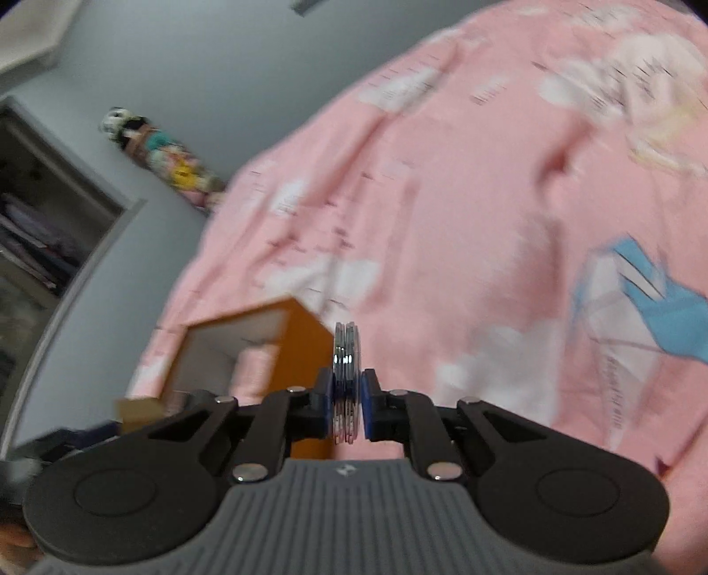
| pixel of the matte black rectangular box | not in view |
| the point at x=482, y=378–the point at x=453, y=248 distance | 0.120 m |
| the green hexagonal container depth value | not found |
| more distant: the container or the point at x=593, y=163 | the container |
